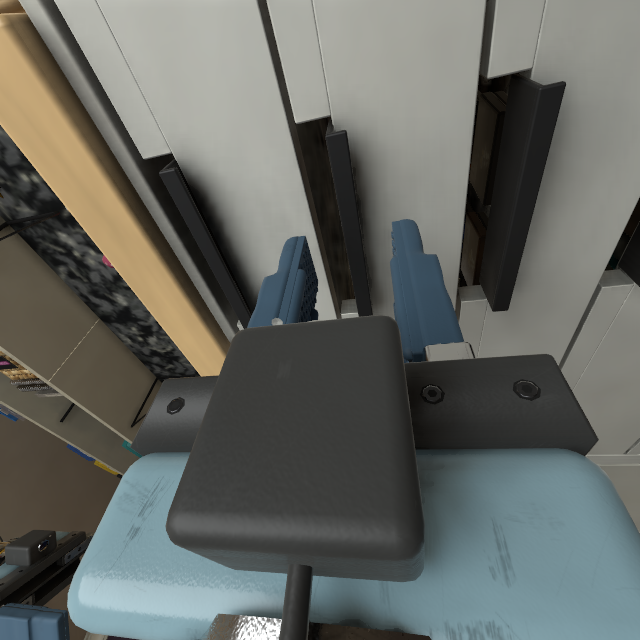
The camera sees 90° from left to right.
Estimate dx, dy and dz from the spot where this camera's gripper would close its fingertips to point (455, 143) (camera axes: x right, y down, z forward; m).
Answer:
(0.048, -0.051, -0.004)

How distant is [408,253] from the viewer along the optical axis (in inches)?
4.72

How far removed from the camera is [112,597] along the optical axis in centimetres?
5.3

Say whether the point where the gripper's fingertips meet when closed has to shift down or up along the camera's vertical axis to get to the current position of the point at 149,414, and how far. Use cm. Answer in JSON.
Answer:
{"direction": "down", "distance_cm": 5.5}

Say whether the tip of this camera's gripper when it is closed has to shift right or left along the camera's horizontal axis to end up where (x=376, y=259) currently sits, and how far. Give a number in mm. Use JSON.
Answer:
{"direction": "right", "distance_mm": 20}

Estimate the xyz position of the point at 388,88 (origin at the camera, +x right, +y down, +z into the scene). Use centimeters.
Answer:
(2.9, -9.9, 13.7)

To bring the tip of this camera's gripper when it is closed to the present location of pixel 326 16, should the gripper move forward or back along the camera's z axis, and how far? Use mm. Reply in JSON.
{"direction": "back", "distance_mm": 31}

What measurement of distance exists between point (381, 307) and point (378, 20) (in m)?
0.150

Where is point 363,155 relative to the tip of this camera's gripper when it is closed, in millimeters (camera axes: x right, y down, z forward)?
(6, -49, 3)

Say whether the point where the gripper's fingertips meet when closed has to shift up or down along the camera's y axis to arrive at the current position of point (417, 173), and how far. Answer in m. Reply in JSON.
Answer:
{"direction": "up", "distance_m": 0.042}

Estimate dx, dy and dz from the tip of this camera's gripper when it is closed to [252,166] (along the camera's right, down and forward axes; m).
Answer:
(-0.050, -0.047, 0.010)

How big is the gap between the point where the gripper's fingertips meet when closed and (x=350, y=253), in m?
0.024

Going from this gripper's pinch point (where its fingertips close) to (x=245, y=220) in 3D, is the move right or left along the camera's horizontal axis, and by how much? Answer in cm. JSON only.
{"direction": "left", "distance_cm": 5.9}

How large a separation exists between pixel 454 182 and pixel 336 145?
6.5 centimetres

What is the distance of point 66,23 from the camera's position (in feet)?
0.447

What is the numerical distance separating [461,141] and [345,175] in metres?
0.057

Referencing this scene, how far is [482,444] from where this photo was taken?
0.191 ft

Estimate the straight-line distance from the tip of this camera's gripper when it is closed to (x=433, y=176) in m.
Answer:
0.059

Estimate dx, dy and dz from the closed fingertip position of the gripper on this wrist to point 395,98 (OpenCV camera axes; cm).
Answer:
(1.8, -6.5, -1.5)

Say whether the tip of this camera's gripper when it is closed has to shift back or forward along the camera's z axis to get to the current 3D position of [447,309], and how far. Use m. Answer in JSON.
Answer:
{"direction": "back", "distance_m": 0.059}
